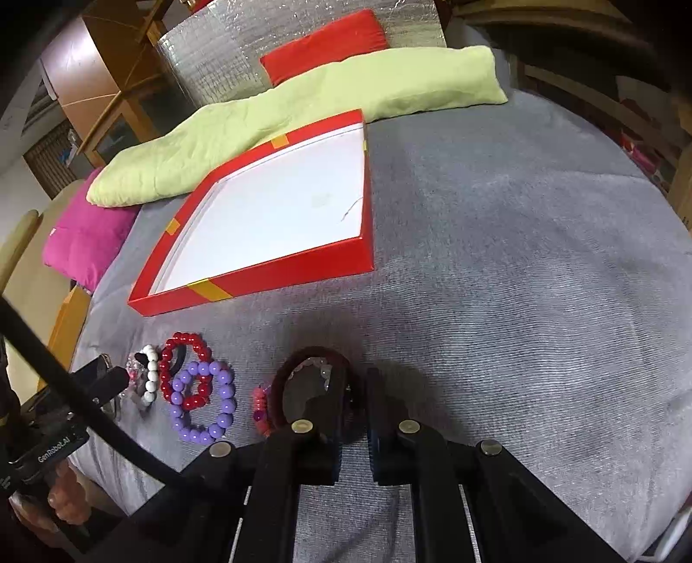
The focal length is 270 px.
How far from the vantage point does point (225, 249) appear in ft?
0.777

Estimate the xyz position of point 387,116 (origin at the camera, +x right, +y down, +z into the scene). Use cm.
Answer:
(5.4, -27.8, 31.7)

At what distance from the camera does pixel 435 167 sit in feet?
0.713

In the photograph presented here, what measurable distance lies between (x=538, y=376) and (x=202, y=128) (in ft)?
2.056

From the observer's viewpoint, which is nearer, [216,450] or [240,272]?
[216,450]

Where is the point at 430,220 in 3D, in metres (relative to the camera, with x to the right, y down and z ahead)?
(0.057, -0.062, 0.180)

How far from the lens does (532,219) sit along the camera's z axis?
6.02 inches

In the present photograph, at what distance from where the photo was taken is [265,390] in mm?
143

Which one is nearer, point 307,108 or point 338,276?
point 338,276

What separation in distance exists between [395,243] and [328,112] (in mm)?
288

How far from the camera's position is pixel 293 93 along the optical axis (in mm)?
339

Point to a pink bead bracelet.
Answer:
[261, 406]

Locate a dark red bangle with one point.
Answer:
(289, 368)

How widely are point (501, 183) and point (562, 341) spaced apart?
146mm

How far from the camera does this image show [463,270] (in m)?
0.148

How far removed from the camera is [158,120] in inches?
24.79

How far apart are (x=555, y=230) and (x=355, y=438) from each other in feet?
0.611

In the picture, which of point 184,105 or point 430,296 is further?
point 184,105

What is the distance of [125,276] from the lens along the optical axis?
13.67 inches
